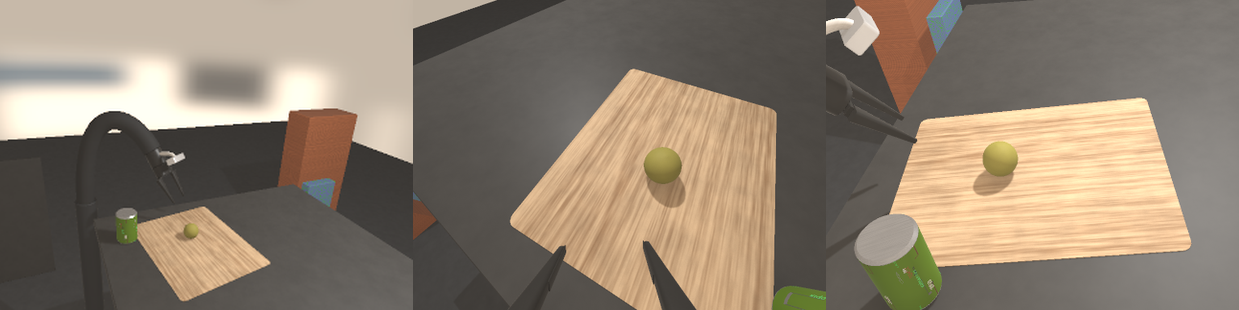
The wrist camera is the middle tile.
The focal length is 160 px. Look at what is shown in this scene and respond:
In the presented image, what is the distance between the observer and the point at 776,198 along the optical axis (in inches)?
10.08

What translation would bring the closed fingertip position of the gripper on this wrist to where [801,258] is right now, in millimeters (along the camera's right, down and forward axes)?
(253, 56, 72)

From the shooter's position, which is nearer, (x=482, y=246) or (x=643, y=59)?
(x=482, y=246)

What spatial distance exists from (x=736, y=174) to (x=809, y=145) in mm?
171

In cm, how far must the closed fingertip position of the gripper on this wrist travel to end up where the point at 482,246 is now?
19.5

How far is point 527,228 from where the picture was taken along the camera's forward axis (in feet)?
0.764

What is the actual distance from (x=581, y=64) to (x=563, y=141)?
0.262m

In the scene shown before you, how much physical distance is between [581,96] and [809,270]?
18.47 inches

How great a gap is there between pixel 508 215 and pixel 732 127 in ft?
1.405

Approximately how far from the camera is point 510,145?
1.012 ft

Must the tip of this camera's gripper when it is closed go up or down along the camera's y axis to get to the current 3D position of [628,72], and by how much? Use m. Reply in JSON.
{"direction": "up", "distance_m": 0.297}

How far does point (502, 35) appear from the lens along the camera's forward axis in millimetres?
533

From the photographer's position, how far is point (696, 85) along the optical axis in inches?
15.82

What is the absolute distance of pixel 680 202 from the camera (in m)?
0.252

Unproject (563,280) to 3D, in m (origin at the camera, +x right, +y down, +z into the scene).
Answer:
(-0.070, 0.156, 0.203)

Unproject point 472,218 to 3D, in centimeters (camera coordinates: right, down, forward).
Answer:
(-21.8, 9.4, 24.1)

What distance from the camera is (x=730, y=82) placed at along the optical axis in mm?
407

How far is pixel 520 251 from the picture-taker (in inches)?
8.64

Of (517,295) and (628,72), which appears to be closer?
(517,295)

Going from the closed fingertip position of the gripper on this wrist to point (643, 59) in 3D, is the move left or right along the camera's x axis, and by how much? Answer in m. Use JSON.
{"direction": "right", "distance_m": 0.080}

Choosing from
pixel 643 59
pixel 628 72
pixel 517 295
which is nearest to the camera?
pixel 517 295

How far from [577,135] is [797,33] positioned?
79.7 cm

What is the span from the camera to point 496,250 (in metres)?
0.220

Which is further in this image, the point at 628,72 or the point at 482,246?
the point at 628,72

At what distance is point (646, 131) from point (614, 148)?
0.074 m

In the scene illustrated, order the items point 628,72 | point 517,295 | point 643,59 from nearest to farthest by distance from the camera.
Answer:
point 517,295, point 628,72, point 643,59

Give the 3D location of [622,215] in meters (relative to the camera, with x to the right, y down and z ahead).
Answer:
(0.005, 0.089, 0.242)
